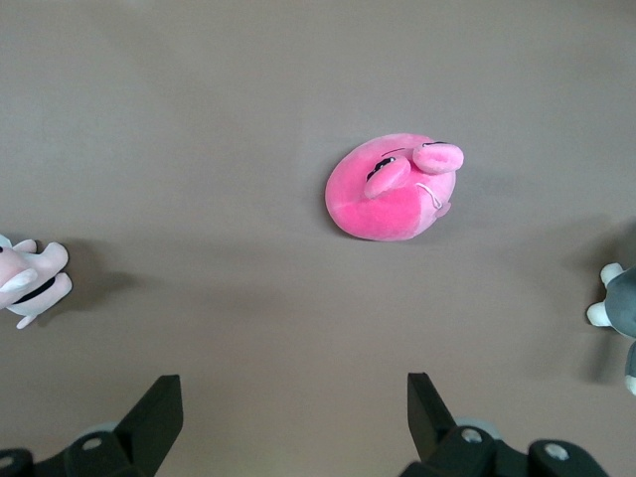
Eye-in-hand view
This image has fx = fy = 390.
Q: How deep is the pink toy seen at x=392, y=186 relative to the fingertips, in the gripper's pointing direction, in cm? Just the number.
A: 30.3
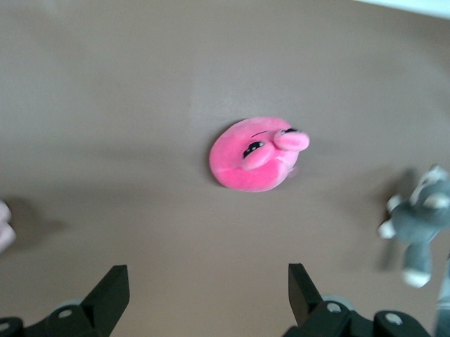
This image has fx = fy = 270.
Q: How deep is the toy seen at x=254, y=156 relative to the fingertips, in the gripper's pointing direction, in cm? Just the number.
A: 30.0
